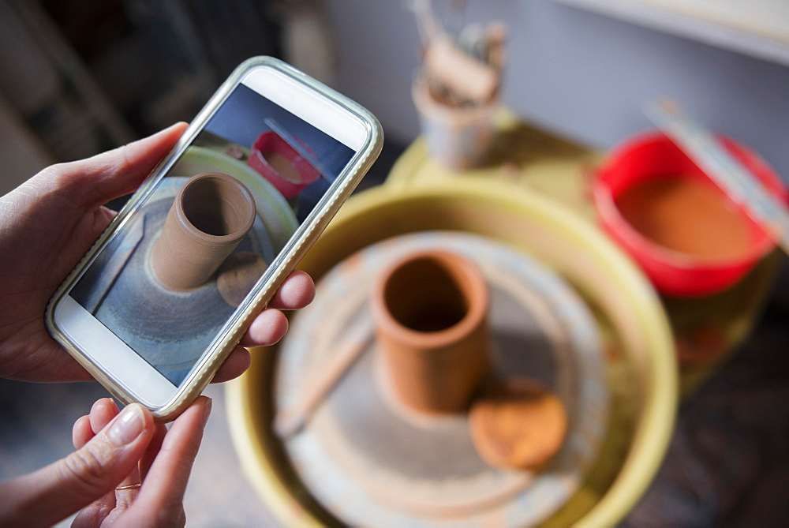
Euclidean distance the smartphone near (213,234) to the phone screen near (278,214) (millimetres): 24
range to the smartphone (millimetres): 219
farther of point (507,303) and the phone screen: point (507,303)
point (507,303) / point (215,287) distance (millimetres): 163
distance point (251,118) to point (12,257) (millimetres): 102
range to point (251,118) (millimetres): 239
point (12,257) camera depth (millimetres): 242
